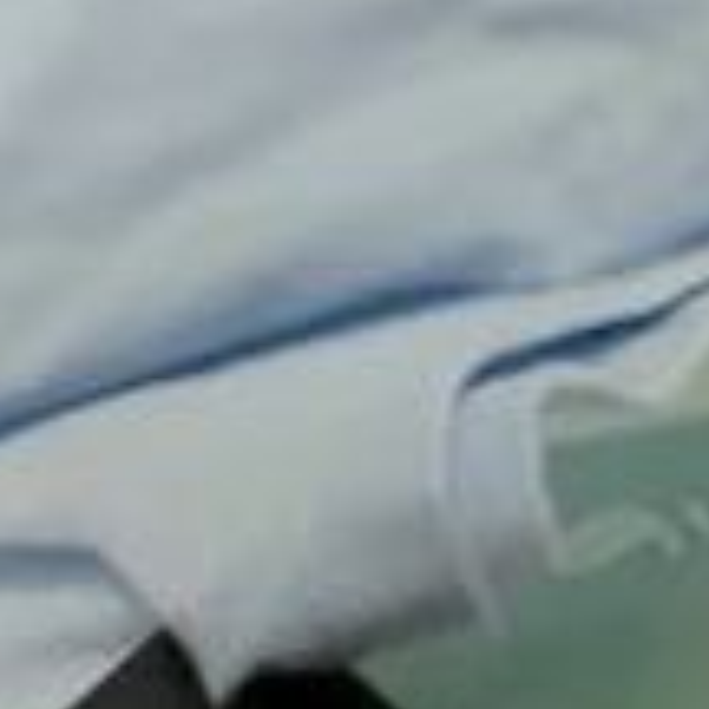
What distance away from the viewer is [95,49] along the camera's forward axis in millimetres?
333

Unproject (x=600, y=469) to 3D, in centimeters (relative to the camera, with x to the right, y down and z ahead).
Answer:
(4.8, 2.3, 30.2)

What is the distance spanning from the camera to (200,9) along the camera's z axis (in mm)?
325

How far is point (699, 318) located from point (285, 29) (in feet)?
0.339

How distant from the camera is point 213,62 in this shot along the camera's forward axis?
0.323 meters

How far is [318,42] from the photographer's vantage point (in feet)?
1.030

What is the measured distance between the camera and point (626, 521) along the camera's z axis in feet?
0.987

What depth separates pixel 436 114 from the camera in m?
0.303

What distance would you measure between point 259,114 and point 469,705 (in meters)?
0.131

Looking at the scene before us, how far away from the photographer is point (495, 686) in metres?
0.312

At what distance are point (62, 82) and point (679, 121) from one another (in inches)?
5.32

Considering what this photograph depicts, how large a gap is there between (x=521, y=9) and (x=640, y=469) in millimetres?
93

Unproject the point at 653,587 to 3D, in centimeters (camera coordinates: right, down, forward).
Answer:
(5.8, 4.5, 29.9)

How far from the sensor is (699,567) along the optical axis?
0.970ft

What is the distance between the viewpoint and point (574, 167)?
0.296 m

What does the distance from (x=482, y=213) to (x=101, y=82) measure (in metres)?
0.094

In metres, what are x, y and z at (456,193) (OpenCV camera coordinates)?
(0.020, -0.032, 0.301)

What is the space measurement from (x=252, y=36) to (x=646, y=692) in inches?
6.15
